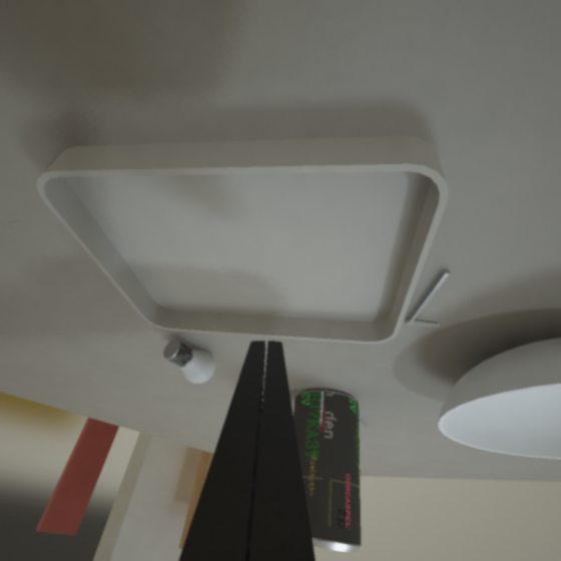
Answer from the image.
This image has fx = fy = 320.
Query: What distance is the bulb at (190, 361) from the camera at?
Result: 10.2 inches
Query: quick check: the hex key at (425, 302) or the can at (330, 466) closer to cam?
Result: The hex key
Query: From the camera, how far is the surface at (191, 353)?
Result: 10.3 inches
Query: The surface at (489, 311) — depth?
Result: 7.3 inches
